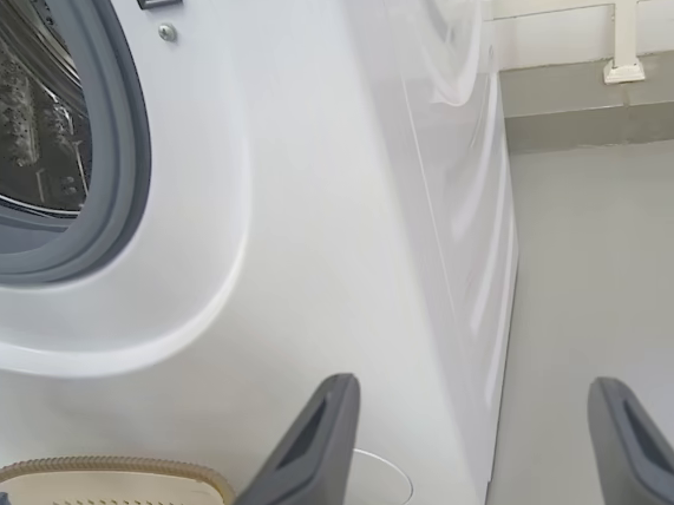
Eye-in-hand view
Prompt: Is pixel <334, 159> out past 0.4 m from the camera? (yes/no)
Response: no

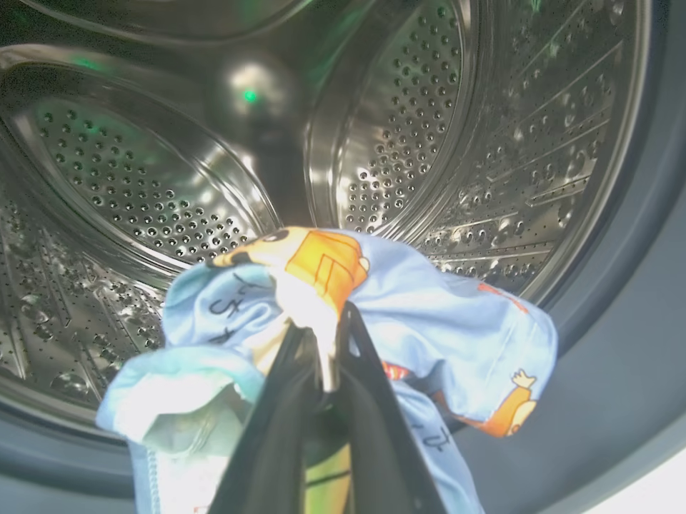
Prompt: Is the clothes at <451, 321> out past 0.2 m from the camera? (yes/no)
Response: no

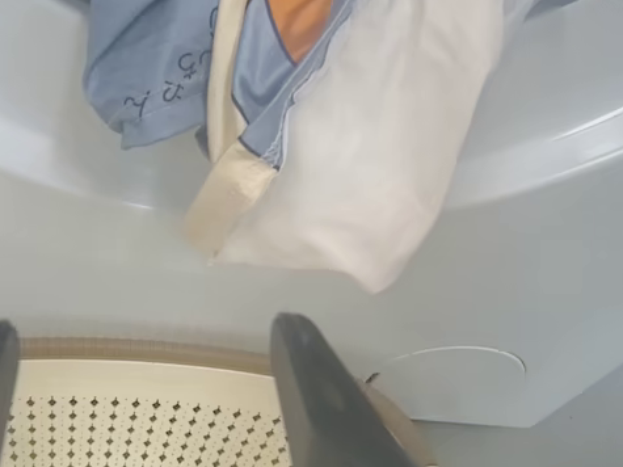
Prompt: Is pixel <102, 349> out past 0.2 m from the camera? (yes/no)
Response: yes

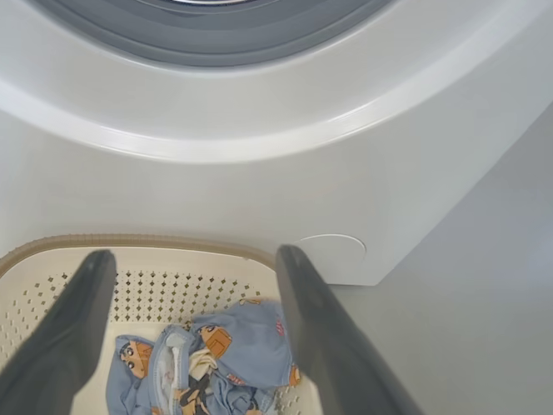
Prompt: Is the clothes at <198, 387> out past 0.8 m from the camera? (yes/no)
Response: no

